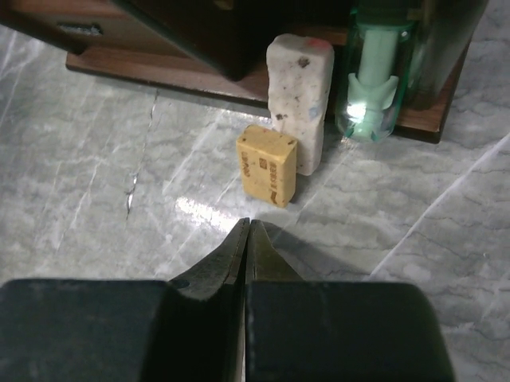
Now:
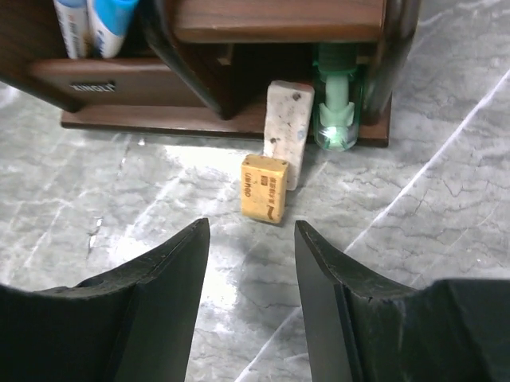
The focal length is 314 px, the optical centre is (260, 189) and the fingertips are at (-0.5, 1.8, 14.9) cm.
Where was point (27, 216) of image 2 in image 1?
[67, 176]
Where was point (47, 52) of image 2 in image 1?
out of view
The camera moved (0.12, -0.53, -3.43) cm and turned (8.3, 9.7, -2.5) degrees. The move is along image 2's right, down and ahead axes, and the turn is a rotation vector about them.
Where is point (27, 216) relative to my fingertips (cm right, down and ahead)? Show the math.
Same point in image 1: (67, 176)
Lens distortion: small
Corrected for the turn = (67, 176) rotated by (-8.3, -9.7, 2.5) degrees = (-16, 212)
Disparity in x = -16 - 27 = -43 px
Pixels from centre = -16 - 260 = -276 px
Depth = (focal length * move right - pixels from centre * move ahead) / disparity = (314 * 0.12 - (-276) * (-3.43)) / (-43) = (37.68 - 946.68) / (-43) = -909 / (-43) = 21.1 cm
Right of the camera ~ -15.9 cm
Down from the camera ~ 1.8 cm
Offset = (right, down, depth) - fingertips = (-15.9, 1.8, 21.1) - (-0.5, 1.8, 14.9) = (-15.4, 0.0, 6.2) cm
Between the fingers? no
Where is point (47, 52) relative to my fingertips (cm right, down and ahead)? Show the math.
Same point in image 1: out of view, so can't triangulate
Estimated depth ~ 17.0 cm
Right of the camera ~ -11.7 cm
Down from the camera ~ -7.5 cm
Offset = (right, down, depth) - fingertips = (-11.7, -7.5, 17.0) - (-0.5, 1.8, 14.9) = (-11.2, -9.3, 2.1) cm
Between the fingers? no
